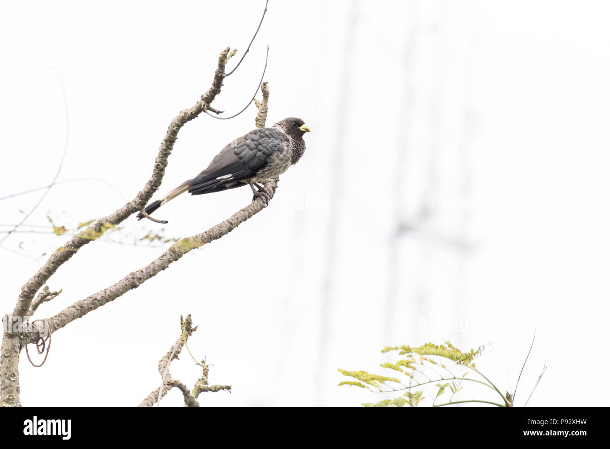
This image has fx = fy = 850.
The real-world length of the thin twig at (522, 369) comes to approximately 0.17 m.
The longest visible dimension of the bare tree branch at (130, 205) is 0.93 m.
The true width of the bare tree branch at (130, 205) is 0.04 m.
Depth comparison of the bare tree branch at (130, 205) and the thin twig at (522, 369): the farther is the bare tree branch.
